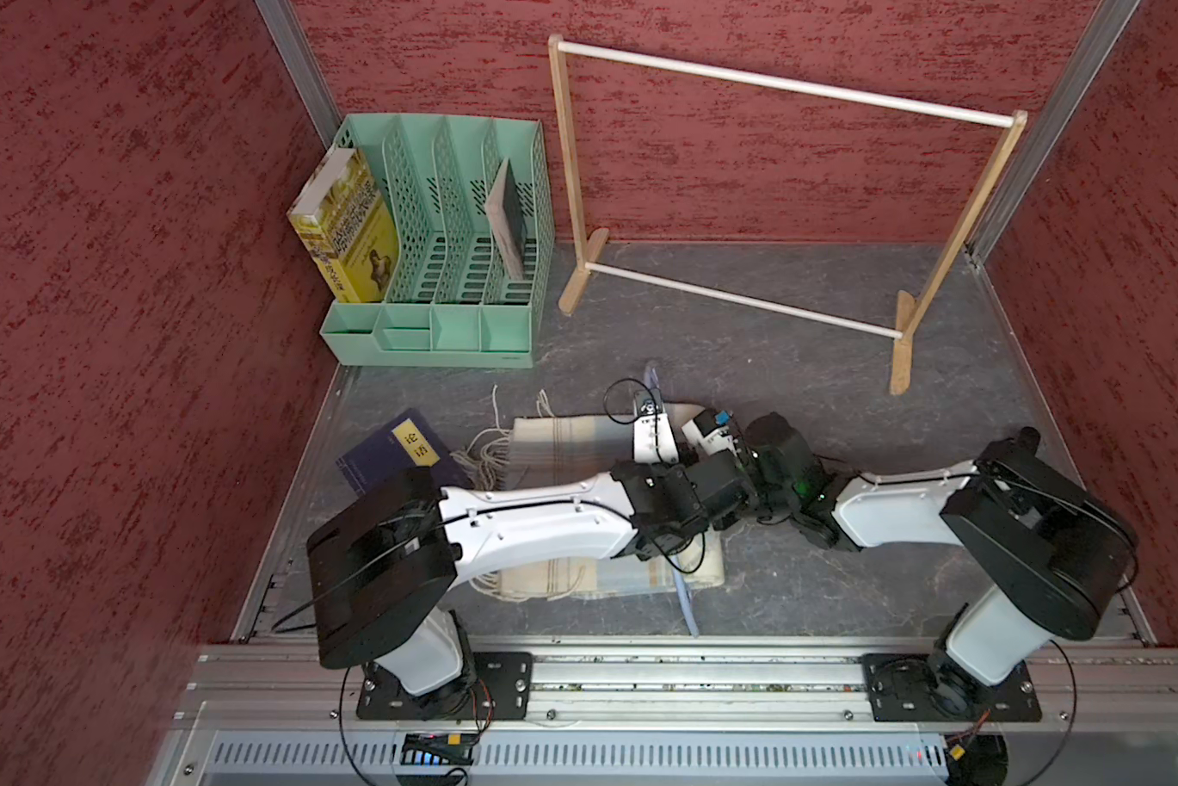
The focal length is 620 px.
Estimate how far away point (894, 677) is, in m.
0.76
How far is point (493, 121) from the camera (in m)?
1.05
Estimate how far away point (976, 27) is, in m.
0.93
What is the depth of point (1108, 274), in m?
0.92
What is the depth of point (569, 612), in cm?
81.1
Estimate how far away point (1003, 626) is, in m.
0.56
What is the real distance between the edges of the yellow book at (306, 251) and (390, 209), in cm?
17.0
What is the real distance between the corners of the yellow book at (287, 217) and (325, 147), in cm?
14.4
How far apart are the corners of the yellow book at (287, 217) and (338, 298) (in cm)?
15.7
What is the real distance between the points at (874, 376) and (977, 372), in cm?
17.7
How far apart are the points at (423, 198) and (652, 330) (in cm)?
50.2
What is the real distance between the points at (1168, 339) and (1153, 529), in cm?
26.0
